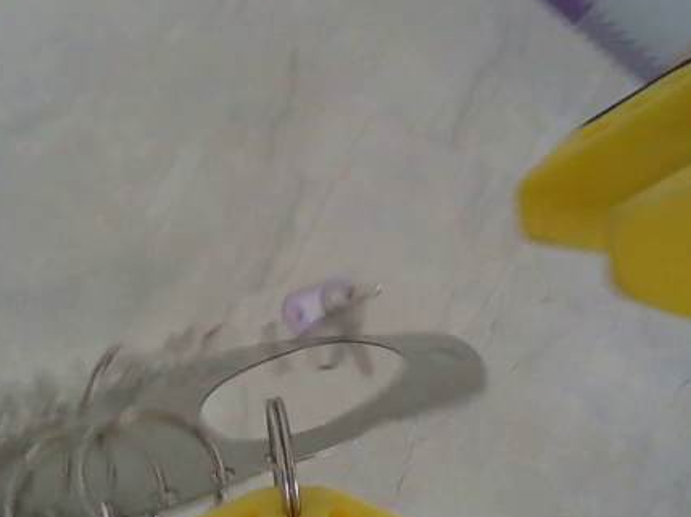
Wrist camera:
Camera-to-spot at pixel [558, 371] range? 0.392 m
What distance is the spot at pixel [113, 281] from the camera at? 0.312 m
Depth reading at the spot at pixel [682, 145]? 0.158 m
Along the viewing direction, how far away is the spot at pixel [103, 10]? 0.385 m
